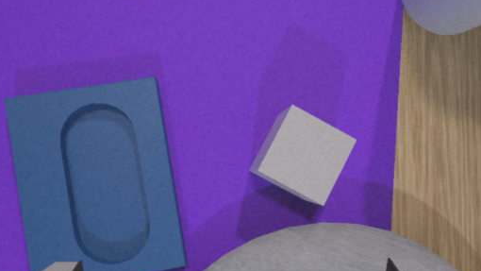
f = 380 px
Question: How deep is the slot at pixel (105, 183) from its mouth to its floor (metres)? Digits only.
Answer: 0.007

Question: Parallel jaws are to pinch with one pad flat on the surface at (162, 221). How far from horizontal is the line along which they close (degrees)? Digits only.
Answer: 90

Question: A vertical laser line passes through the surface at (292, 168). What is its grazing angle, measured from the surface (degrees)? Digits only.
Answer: 90

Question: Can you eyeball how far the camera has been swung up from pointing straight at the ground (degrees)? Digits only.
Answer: 7

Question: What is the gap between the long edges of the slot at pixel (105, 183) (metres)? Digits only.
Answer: 0.034

